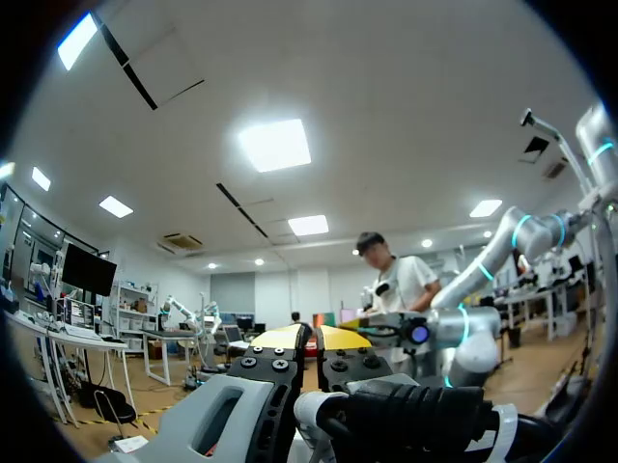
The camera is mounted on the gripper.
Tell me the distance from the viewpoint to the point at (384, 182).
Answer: 2523 millimeters
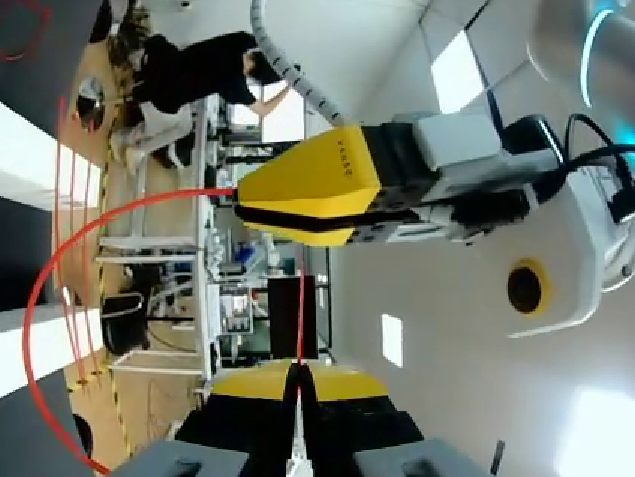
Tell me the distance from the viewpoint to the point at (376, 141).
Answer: 106 millimeters
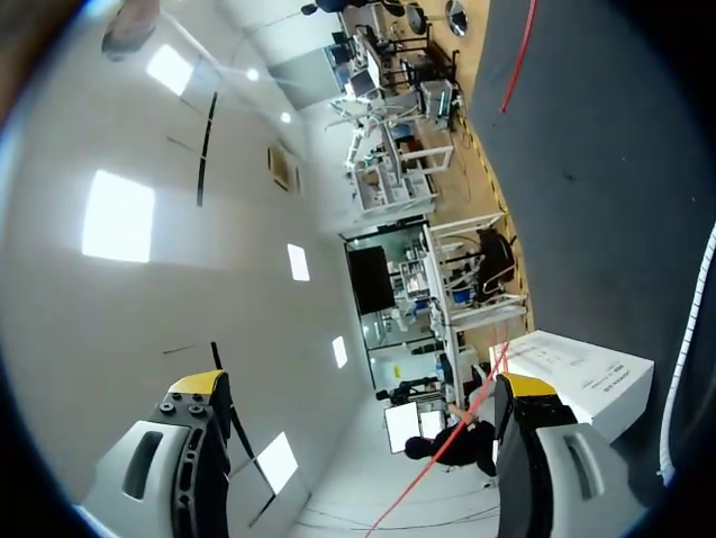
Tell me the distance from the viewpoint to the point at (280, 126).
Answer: 3975 millimeters
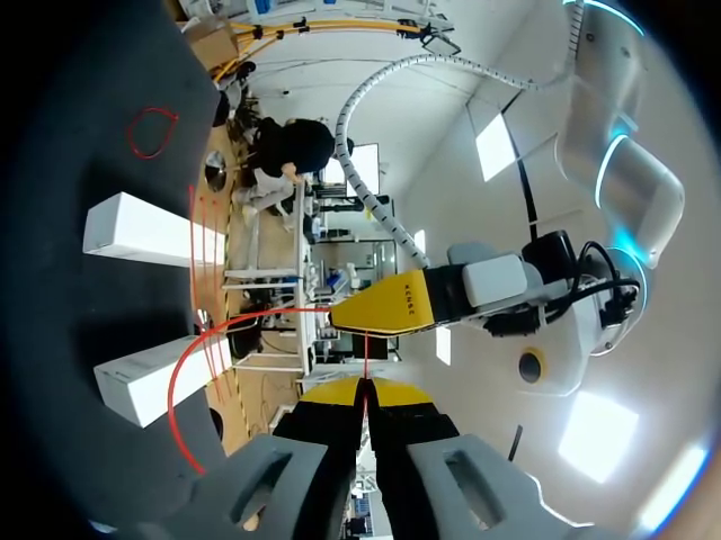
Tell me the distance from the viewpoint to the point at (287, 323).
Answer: 3685 millimeters
